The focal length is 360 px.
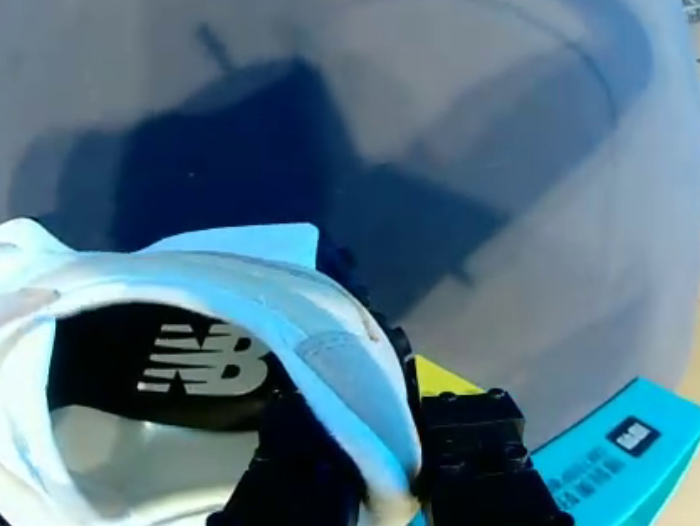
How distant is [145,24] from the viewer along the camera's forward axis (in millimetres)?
154

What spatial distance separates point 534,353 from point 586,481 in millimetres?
167

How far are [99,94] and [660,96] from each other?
0.546 metres

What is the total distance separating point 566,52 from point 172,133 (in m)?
0.311

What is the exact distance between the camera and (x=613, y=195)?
26.9 centimetres

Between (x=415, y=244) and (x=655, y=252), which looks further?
(x=655, y=252)

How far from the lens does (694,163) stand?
1.028 ft

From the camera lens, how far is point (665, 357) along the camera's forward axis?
0.384m

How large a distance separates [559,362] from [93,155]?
1.354ft

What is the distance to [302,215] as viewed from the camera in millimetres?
206

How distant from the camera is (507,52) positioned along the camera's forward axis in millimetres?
212

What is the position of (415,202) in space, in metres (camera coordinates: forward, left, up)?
(0.221, -0.041, 0.038)

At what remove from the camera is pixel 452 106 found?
0.695 ft

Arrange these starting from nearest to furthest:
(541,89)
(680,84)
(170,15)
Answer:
(170,15)
(541,89)
(680,84)

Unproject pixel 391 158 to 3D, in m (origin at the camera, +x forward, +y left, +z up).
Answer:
(0.211, -0.025, 0.064)

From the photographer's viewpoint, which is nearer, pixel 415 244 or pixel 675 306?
pixel 415 244

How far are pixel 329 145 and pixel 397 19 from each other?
9.7 cm

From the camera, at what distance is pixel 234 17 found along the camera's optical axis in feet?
0.548

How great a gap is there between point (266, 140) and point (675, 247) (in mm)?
505

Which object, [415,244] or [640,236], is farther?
[640,236]

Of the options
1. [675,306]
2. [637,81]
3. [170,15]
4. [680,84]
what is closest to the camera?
[170,15]

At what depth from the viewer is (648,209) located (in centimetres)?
29.1

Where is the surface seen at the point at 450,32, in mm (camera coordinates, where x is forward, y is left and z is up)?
(199, -66, 157)
